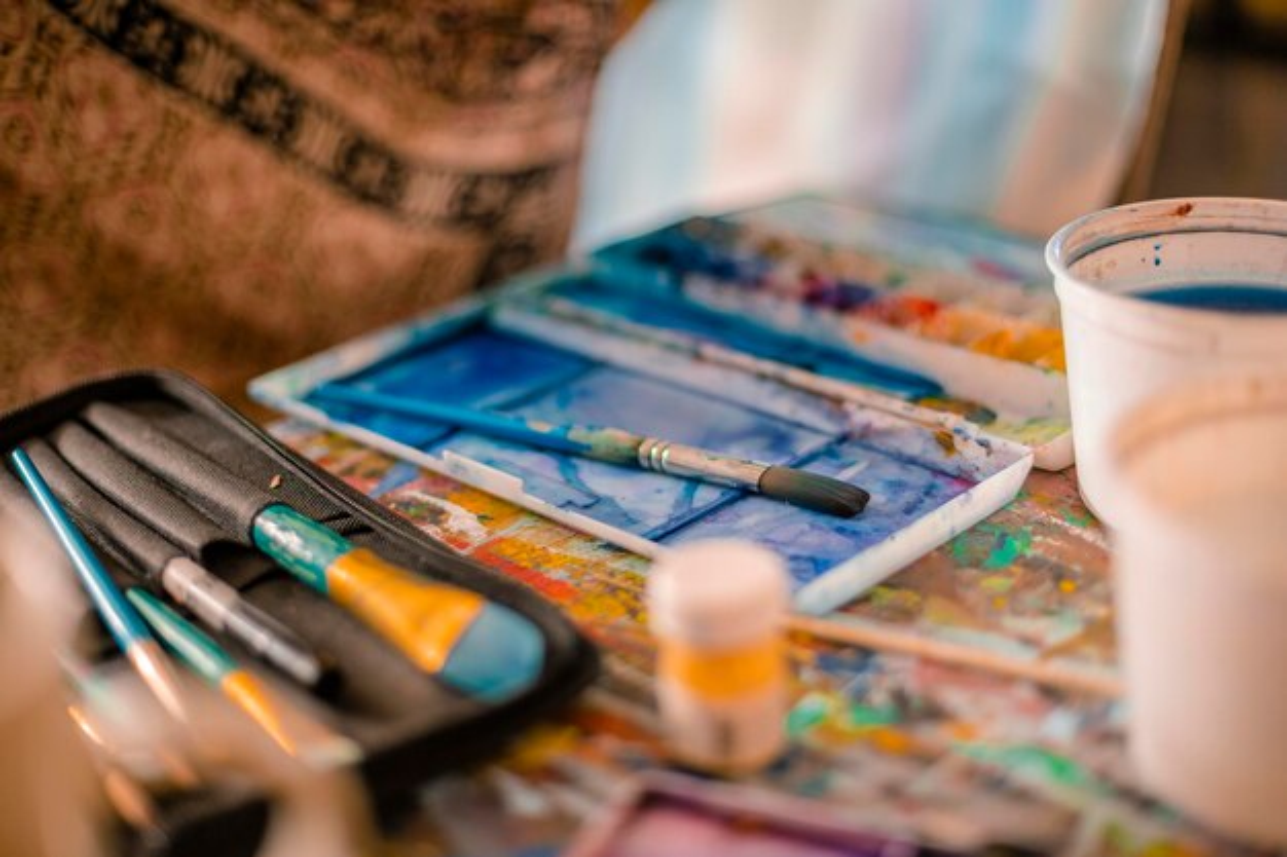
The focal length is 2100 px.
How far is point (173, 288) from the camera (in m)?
0.74
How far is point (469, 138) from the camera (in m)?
0.80
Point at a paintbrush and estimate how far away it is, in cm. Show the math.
Pixel: (628, 451)
Edges: (315, 389), (866, 500)
Size in pixels = √((866 − 315)² + (500 − 389)²) = 562 px
Physical size ≈ 15.9 cm
Distance from the camera = focal length × physical size ÷ size in pixels = 2100 × 15.9 ÷ 562 = 59.4 cm
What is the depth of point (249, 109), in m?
0.73
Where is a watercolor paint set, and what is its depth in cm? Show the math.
Pixel: (732, 391)
Edges: (251, 391), (1059, 385)
Size in pixels = √((1059 − 251)² + (391 − 385)²) = 808 px
Physical size ≈ 24.8 cm
Distance from the camera = focal length × physical size ÷ size in pixels = 2100 × 24.8 ÷ 808 = 64.5 cm
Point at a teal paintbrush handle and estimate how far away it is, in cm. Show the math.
Pixel: (83, 560)
Edges: (13, 451), (136, 642)
Size in pixels = √((136 − 13)² + (642 − 451)²) = 227 px
Physical size ≈ 5.8 cm
Distance from the camera = focal length × physical size ÷ size in pixels = 2100 × 5.8 ÷ 227 = 53.7 cm
